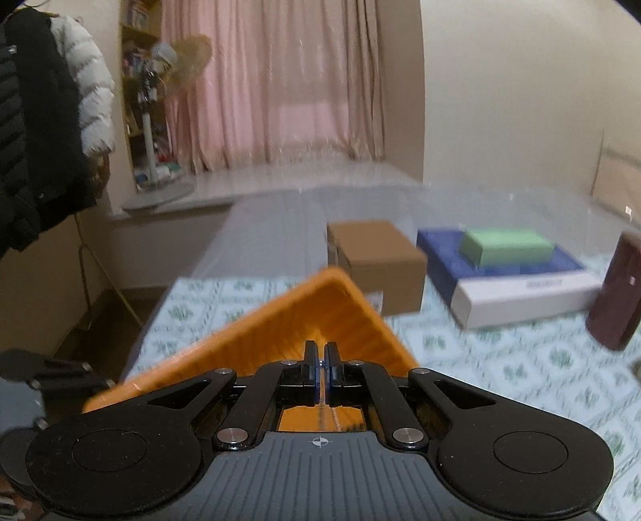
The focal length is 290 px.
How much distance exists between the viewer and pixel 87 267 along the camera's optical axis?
1.090 metres

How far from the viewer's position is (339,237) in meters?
0.481

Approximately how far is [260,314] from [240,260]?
0.423m

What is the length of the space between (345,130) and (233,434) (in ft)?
6.239

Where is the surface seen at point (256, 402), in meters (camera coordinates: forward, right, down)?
(0.071, -0.016, 0.032)

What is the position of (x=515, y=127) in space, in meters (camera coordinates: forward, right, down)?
(1.025, 0.899, -0.684)

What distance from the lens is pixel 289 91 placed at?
61.82 inches

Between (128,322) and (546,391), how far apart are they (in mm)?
1518

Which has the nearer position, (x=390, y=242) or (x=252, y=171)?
(x=390, y=242)

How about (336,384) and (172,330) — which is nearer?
(336,384)

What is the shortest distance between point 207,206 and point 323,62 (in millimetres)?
1179

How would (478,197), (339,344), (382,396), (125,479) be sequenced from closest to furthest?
(125,479) → (382,396) → (339,344) → (478,197)

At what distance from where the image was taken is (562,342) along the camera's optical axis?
36.0 centimetres

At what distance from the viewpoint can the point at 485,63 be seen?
889 millimetres

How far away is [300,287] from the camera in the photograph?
0.266 metres

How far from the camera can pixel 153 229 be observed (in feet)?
3.915

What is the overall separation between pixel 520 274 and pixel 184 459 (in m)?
0.547

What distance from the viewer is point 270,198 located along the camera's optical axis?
1043 mm

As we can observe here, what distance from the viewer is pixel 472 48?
0.861 meters

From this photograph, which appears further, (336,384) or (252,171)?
(252,171)

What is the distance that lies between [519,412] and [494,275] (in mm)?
454

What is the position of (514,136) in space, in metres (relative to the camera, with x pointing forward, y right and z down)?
(1.045, 0.895, -0.642)

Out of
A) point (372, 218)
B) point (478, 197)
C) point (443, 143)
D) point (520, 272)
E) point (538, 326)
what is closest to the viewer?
point (538, 326)
